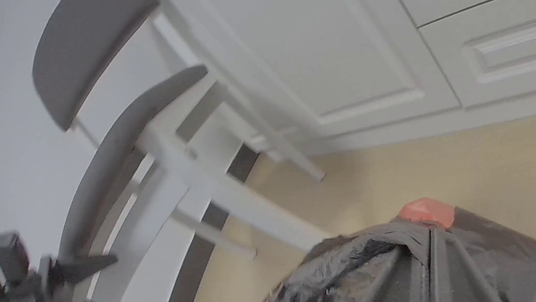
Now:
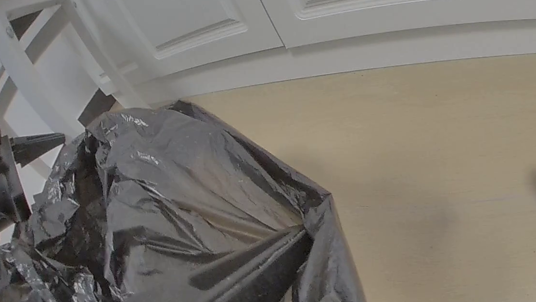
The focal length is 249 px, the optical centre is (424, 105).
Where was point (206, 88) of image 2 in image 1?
[371, 142]
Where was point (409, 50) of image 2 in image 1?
out of view
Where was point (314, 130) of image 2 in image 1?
[505, 181]
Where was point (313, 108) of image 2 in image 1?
[496, 159]
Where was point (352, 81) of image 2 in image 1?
[526, 129]
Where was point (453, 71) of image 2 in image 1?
out of view
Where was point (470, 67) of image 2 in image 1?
out of view
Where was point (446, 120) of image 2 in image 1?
out of view
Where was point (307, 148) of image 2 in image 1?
[503, 199]
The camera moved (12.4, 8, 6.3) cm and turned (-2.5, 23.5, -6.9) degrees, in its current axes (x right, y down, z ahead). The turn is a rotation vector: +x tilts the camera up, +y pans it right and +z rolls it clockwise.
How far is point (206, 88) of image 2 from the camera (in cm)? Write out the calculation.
Same point in image 1: (371, 142)
Lens distortion: too large to triangulate
Estimated depth ≈ 47.3 cm
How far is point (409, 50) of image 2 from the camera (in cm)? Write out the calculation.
Same point in image 1: out of view, so can't triangulate
Estimated depth ≈ 42.9 cm
